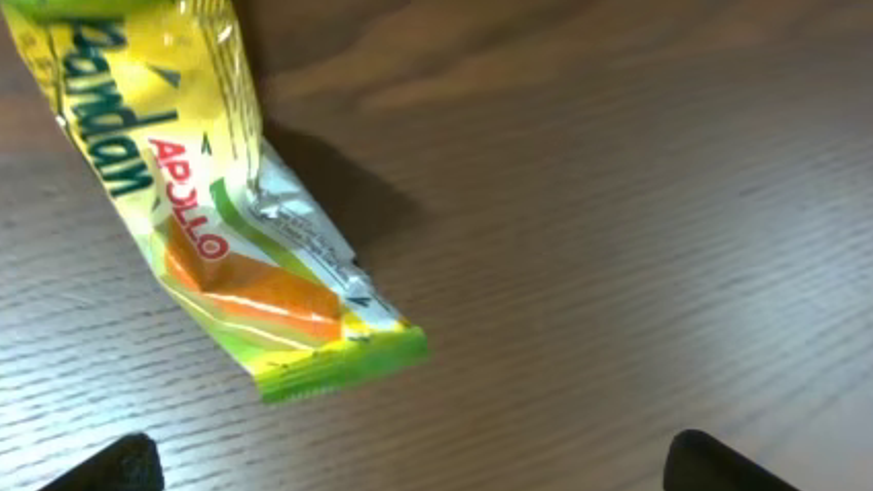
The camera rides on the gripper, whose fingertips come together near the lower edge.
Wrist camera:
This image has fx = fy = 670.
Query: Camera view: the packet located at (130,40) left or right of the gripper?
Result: left
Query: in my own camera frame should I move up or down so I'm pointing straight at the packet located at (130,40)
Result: up
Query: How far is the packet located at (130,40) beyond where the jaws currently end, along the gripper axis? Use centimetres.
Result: 6.9
